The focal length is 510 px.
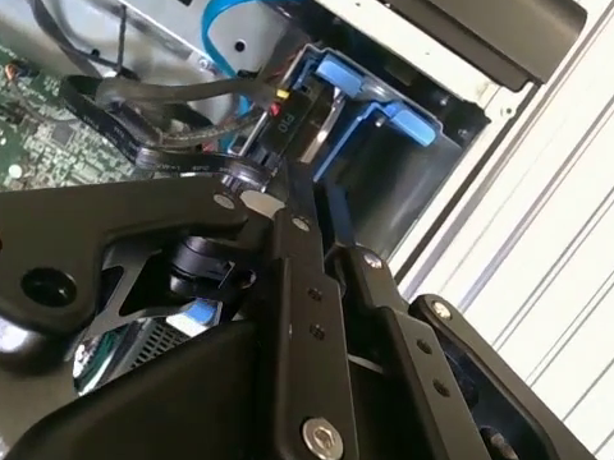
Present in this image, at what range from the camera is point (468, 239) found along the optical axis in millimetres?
359

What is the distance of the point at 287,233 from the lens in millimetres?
115

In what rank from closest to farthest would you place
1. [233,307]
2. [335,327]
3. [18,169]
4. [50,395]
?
1. [50,395]
2. [335,327]
3. [233,307]
4. [18,169]

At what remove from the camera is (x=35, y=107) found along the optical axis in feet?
1.04

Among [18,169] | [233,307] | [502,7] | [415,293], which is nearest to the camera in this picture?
[233,307]

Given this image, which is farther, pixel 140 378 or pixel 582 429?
pixel 582 429

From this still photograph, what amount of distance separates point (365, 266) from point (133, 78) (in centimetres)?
25.4

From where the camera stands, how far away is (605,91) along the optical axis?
0.33 meters

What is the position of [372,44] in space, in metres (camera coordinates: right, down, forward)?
(0.023, -0.066, 0.178)

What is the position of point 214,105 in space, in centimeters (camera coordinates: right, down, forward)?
(-6.1, -8.1, 32.6)

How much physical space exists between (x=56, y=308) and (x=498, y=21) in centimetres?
15.7

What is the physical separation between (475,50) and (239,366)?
135mm

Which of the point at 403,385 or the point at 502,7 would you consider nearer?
the point at 403,385

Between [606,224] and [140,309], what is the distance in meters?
0.35

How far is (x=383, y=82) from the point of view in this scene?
182 mm

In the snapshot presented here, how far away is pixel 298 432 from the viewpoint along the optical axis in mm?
64

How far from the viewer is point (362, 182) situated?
314 mm

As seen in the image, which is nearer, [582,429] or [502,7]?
[502,7]

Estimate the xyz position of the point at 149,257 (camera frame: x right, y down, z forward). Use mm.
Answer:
(-33, 6, 105)

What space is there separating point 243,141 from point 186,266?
3.97 inches

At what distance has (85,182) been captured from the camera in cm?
32.9

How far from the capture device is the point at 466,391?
10.9 cm

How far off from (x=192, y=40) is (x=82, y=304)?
19.4 cm
